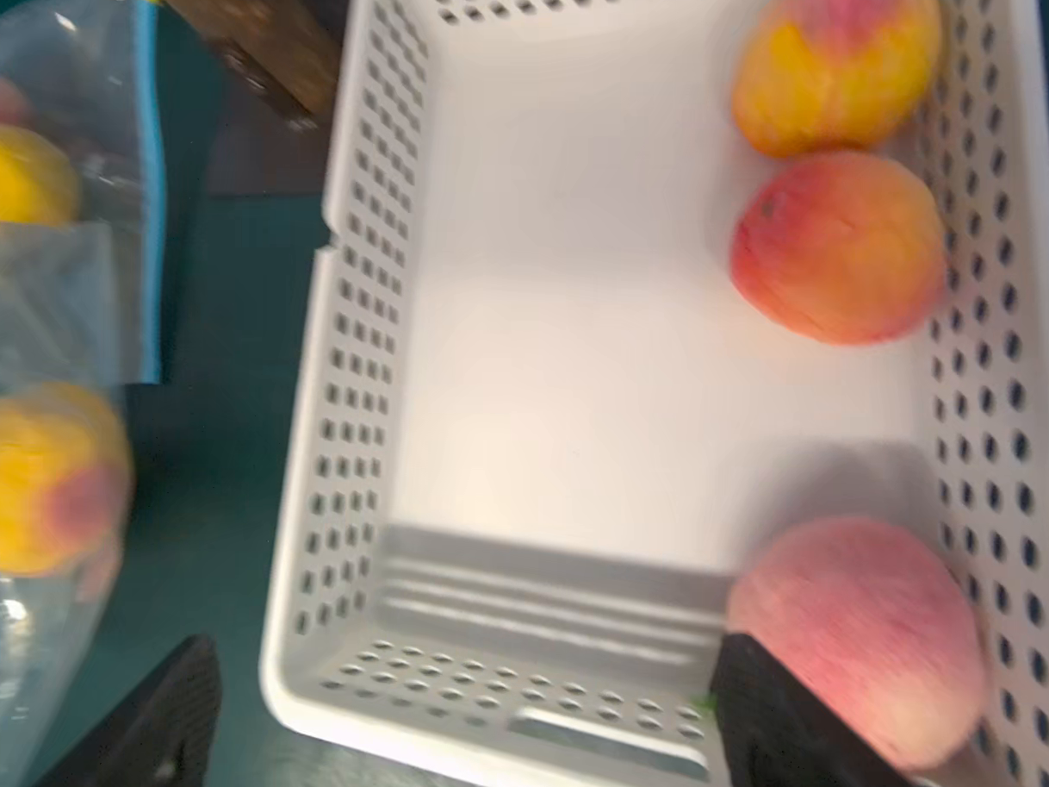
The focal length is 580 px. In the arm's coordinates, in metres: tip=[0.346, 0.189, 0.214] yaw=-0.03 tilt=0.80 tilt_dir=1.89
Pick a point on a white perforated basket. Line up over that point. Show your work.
White perforated basket: at (371, 219)
Spot straight below the gripper: (593, 581)
Error right in the picture ≈ -0.089 m
Error up in the picture ≈ 0.154 m
Picture right, in the arm's axes = (cos(yaw), sin(yaw)) = (cos(-0.03), sin(-0.03)) = (1.000, -0.030)
Picture up, in the arm's axes = (-sin(yaw), cos(yaw)) = (0.030, 1.000)
Move = error right × picture right + error up × picture up = -0.089 × (1.000, -0.030) + 0.154 × (0.030, 1.000) = (-0.084, 0.157) m
Goal = tip + move = (0.346, 0.189) + (-0.084, 0.157) = (0.262, 0.346) m
Distance to move = √((-0.084)² + 0.157²) = 0.178 m
Lined up before moving (within 0.02 m)? 0.178 ≥ 0.02, so no
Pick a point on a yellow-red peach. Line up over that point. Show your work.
Yellow-red peach: at (837, 59)
Spot straight below the gripper: (593, 581)
Error right in the picture ≈ 0.112 m
Error up in the picture ≈ 0.190 m
Picture right, in the arm's axes = (cos(yaw), sin(yaw)) = (cos(-0.03), sin(-0.03)) = (1.000, -0.030)
Picture up, in the arm's axes = (-sin(yaw), cos(yaw)) = (0.030, 1.000)
Move = error right × picture right + error up × picture up = 0.112 × (1.000, -0.030) + 0.190 × (0.030, 1.000) = (0.118, 0.187) m
Goal = tip + move = (0.346, 0.189) + (0.118, 0.187) = (0.464, 0.376) m
Distance to move = √(0.118² + 0.187²) = 0.221 m
Lined up before moving (within 0.02 m)? 0.221 ≥ 0.02, so no
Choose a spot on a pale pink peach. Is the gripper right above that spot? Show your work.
Pale pink peach: at (862, 633)
Spot straight below the gripper: (593, 581)
Error right in the picture ≈ 0.092 m
Error up in the picture ≈ -0.008 m
Picture right, in the arm's axes = (cos(yaw), sin(yaw)) = (cos(-0.03), sin(-0.03)) = (1.000, -0.030)
Picture up, in the arm's axes = (-sin(yaw), cos(yaw)) = (0.030, 1.000)
Move = error right × picture right + error up × picture up = 0.092 × (1.000, -0.030) + (-0.008) × (0.030, 1.000) = (0.092, -0.011) m
Goal = tip + move = (0.346, 0.189) + (0.092, -0.011) = (0.438, 0.178) m
Distance to move = √(0.092² + (-0.011)²) = 0.093 m
Lined up (within 0.02 m)? 0.093 ≥ 0.02, so no
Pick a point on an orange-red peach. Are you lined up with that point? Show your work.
Orange-red peach: at (837, 247)
Spot straight below the gripper: (593, 581)
Error right in the picture ≈ 0.102 m
Error up in the picture ≈ 0.117 m
Picture right, in the arm's axes = (cos(yaw), sin(yaw)) = (cos(-0.03), sin(-0.03)) = (1.000, -0.030)
Picture up, in the arm's axes = (-sin(yaw), cos(yaw)) = (0.030, 1.000)
Move = error right × picture right + error up × picture up = 0.102 × (1.000, -0.030) + 0.117 × (0.030, 1.000) = (0.106, 0.114) m
Goal = tip + move = (0.346, 0.189) + (0.106, 0.114) = (0.452, 0.303) m
Distance to move = √(0.106² + 0.114²) = 0.156 m
Lined up (within 0.02 m)? 0.156 ≥ 0.02, so no
